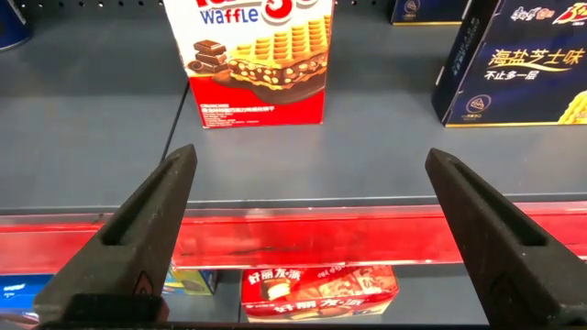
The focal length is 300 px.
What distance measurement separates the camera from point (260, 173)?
21.8cm

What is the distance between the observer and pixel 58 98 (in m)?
0.275

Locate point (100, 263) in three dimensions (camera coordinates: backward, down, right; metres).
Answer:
(-0.069, 0.023, -0.044)

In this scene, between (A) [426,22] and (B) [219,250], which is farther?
(A) [426,22]

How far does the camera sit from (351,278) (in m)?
0.465

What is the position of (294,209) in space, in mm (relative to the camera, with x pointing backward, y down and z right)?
(-198, 31, 2)

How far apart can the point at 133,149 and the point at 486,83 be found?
0.269 metres

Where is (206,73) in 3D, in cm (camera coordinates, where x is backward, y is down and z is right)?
(-20.7, -6.2, -5.9)

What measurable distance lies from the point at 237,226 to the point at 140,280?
0.399 ft

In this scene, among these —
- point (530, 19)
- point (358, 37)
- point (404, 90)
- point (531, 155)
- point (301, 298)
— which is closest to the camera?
point (530, 19)

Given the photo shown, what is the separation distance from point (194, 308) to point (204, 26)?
1.686ft

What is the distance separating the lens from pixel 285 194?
20.6 centimetres

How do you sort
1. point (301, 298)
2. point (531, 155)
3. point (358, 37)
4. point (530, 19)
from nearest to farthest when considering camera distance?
point (530, 19) < point (531, 155) < point (358, 37) < point (301, 298)

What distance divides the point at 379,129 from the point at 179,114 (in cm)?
17.2

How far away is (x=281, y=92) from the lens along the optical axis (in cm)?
22.4

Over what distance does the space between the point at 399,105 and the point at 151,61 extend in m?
0.250

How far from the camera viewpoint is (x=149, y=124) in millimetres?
253

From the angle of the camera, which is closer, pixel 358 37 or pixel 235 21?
pixel 235 21

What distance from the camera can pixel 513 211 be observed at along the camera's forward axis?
0.085m

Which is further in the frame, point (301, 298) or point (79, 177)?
point (301, 298)

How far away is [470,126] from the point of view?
246 mm

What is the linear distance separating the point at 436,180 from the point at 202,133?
185 millimetres

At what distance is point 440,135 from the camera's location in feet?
0.795
